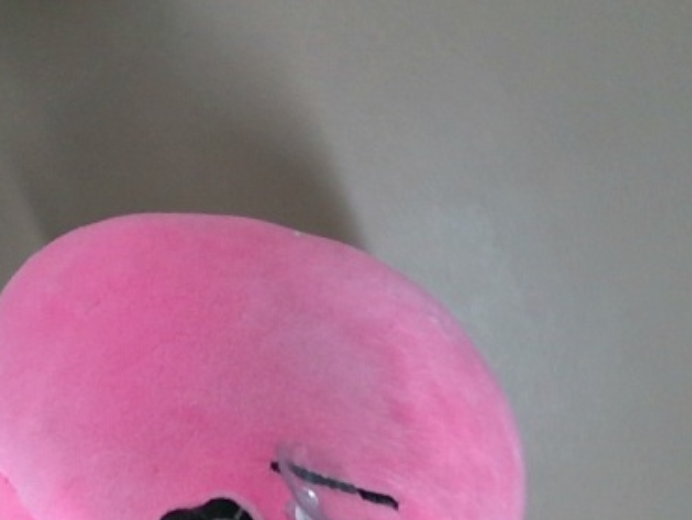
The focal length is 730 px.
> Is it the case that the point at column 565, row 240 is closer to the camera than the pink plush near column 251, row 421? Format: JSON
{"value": false}
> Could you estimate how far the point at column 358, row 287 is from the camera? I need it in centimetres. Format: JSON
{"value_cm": 21.3}
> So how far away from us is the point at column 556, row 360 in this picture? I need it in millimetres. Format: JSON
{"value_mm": 459}
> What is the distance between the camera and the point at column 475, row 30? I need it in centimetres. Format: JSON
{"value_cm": 43.7}
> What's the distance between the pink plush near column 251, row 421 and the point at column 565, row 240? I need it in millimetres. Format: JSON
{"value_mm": 321}
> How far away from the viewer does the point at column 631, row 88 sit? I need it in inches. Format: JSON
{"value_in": 17.4}
